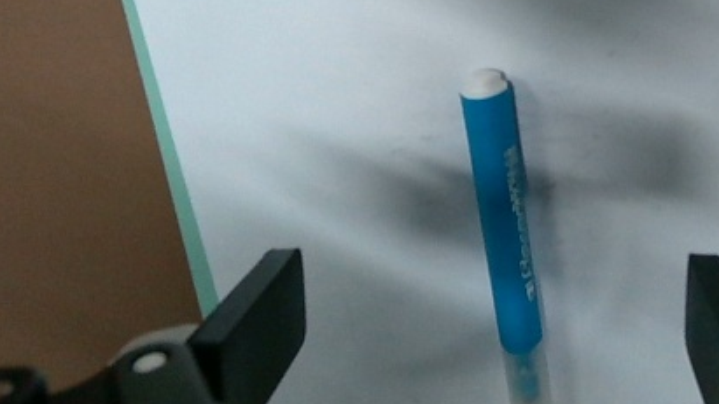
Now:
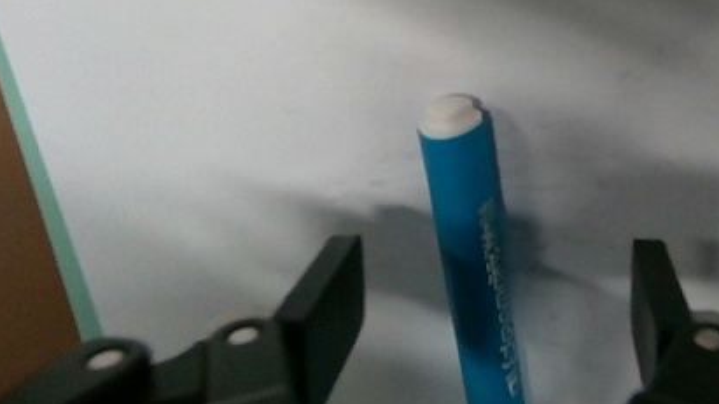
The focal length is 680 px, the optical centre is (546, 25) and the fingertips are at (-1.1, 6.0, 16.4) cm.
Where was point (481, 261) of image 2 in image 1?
[506, 193]
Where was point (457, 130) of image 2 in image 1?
[489, 93]
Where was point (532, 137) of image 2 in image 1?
[544, 100]
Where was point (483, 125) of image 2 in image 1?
[508, 90]
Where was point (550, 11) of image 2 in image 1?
[554, 7]
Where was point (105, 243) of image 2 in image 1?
[215, 192]
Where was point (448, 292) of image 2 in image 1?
[481, 221]
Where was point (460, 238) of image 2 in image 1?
[491, 176]
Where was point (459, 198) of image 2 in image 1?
[490, 145]
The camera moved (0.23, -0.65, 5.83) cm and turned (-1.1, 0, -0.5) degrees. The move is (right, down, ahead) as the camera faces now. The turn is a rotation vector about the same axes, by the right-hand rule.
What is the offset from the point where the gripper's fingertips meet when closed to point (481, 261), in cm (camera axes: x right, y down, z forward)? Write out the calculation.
In image 1: (506, 193)
Lens distortion: small
With the camera's turn undone = (506, 193) rotated by (1.1, 0, 0.5) degrees = (505, 179)
Parallax in y = 179 - 261 = -82 px
Pixels from centre = 179 - 25 = 154 px
Depth = (focal length * move down - pixels from centre * move ahead) / parallax = (680 * (-0.65) - 154 * 5.83) / (-82) = (-442 - 897.82) / (-82) = -1339.82 / (-82) = 16.3 cm
Right of the camera = (x - centre x) * depth / focal length = (481 - 546) * 16.3 / 680 = -1.6 cm
Down from the camera = (y - centre y) * depth / focal length = (261 - 25) * 16.3 / 680 = 5.7 cm
From the fingertips = (right, down, depth) - fingertips = (-1.6, 5.7, 16.3) - (-1.1, 6.0, 16.4) = (-0.5, -0.3, -0.1) cm
If I closed now, would that point be between the fingertips? yes
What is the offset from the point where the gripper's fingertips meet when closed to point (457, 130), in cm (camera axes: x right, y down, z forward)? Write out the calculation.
In image 1: (489, 93)
Lens distortion: small
With the camera's turn undone = (489, 93) rotated by (1.1, 0, 0.5) degrees = (489, 79)
Parallax in y = 79 - 130 = -51 px
Pixels from centre = 79 - 25 = 54 px
Depth = (focal length * move down - pixels from centre * move ahead) / parallax = (680 * (-0.65) - 54 * 5.83) / (-51) = (-442 - 314.82) / (-51) = -756.82 / (-51) = 14.8 cm
Right of the camera = (x - centre x) * depth / focal length = (457 - 546) * 14.8 / 680 = -1.9 cm
Down from the camera = (y - centre y) * depth / focal length = (130 - 25) * 14.8 / 680 = 2.3 cm
From the fingertips = (right, down, depth) - fingertips = (-1.9, 2.3, 14.8) - (-1.1, 6.0, 16.4) = (-0.8, -3.7, -1.6) cm
If I closed now, would that point be between the fingertips? no
